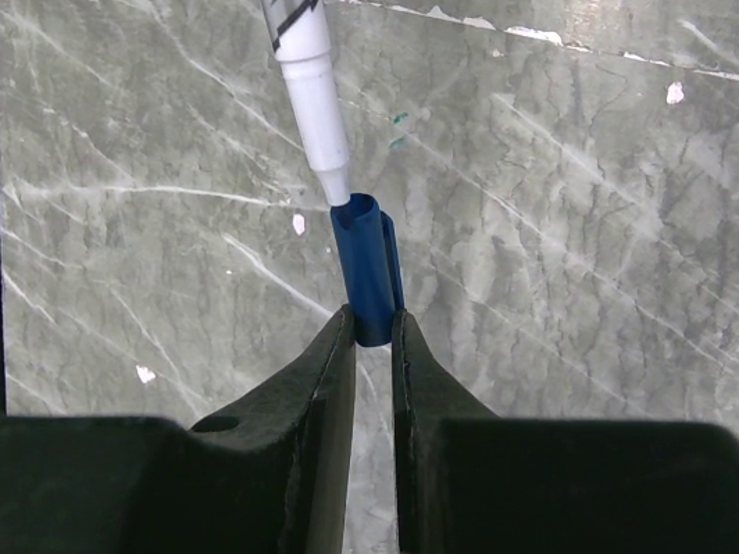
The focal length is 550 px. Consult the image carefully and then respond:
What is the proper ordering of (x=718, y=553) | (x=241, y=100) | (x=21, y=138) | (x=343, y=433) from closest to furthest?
(x=718, y=553) < (x=343, y=433) < (x=241, y=100) < (x=21, y=138)

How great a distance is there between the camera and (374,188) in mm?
206

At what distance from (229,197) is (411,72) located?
8.6 centimetres

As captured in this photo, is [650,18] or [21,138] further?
[21,138]

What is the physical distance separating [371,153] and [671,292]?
0.123 metres

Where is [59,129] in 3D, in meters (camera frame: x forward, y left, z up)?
(0.224, 0.126, 0.060)

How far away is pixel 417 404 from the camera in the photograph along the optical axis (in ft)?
0.278

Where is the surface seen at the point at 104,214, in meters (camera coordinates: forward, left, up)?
(0.232, 0.111, 0.026)

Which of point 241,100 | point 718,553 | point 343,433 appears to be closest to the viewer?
point 718,553

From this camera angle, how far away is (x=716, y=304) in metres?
0.195

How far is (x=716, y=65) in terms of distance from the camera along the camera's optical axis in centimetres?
17.0

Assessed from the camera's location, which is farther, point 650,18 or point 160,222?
point 160,222

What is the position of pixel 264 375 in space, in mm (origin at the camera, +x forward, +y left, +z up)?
(243, 46, -43)

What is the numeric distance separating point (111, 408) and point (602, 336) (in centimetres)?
22.3

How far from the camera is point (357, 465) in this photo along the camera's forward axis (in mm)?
249

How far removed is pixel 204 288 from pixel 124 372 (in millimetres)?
63

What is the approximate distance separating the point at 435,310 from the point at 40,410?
202 mm

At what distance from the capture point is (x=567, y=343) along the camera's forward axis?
0.693ft

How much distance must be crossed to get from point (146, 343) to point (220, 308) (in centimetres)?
4.2

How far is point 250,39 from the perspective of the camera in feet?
0.647

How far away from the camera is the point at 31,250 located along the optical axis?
24.5cm

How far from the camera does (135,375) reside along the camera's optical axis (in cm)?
25.6
